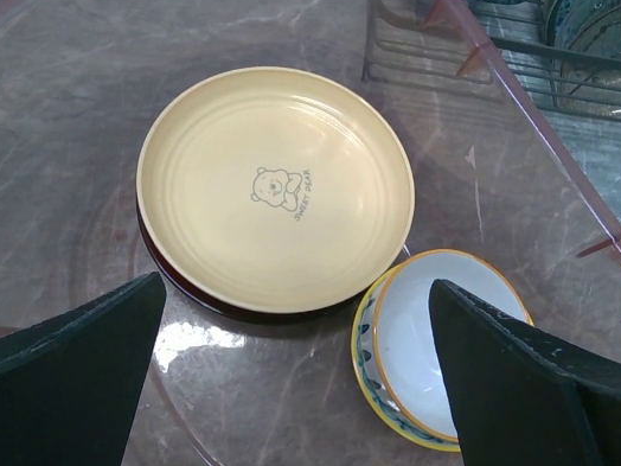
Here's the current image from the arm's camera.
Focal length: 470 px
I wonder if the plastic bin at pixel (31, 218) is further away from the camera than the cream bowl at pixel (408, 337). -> yes
